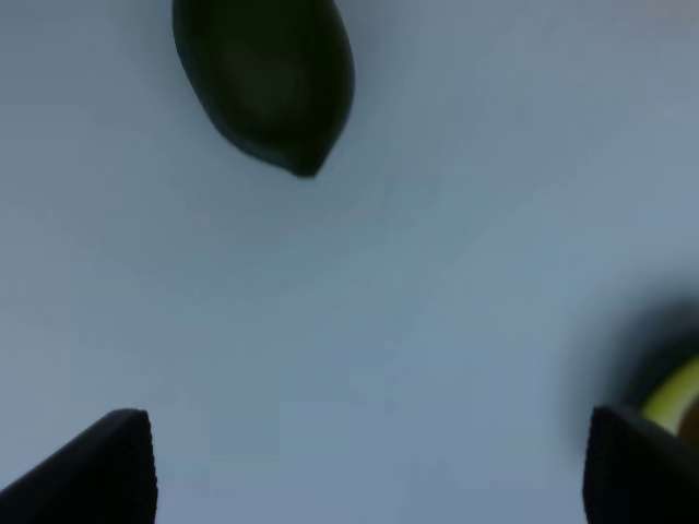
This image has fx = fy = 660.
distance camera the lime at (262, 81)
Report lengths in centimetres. Estimated at 22.5 cm.
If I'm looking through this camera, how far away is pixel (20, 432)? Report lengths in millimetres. Maybe 290 mm.
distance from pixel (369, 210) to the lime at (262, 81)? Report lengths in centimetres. That's roughly 8.1 cm.
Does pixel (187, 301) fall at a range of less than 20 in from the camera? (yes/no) yes
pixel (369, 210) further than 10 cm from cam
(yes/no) yes
